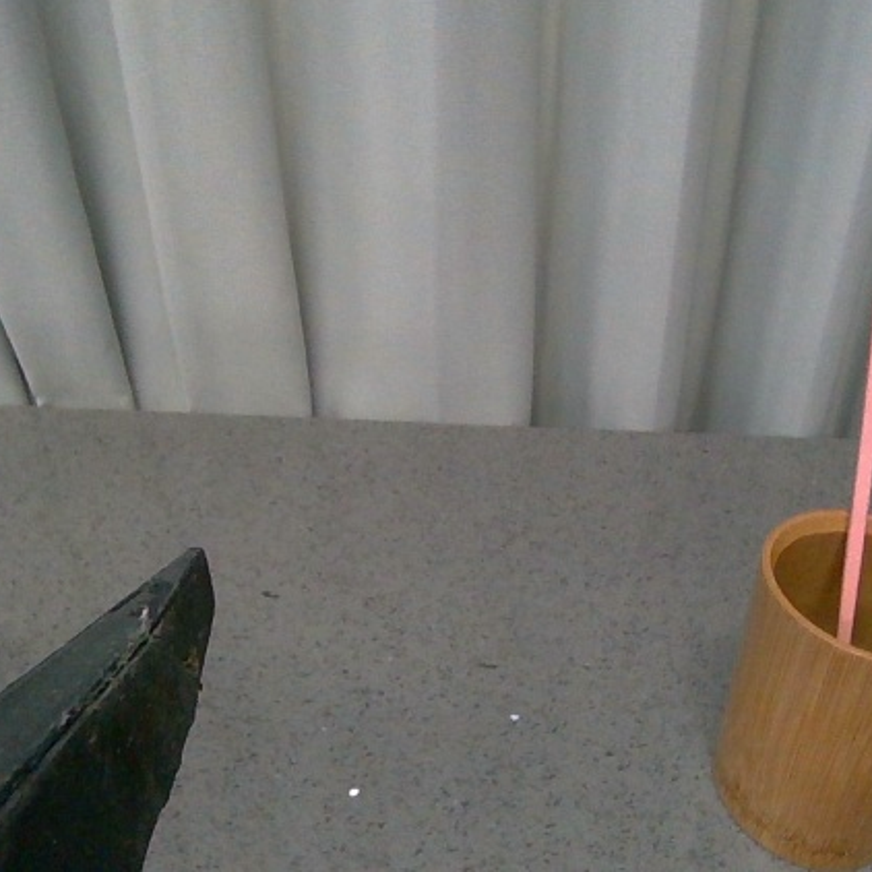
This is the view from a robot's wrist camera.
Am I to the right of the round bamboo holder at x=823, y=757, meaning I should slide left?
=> no
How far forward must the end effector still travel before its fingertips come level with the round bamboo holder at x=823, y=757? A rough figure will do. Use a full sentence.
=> Moving straight along its axis, the tool tip reaches the level of the round bamboo holder at x=823, y=757 after 123 millimetres.
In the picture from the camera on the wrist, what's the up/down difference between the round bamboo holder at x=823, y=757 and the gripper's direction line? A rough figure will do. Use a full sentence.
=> From the hand camera's perspective, the round bamboo holder at x=823, y=757 is offset from the gripper centerline by 209 millimetres down.
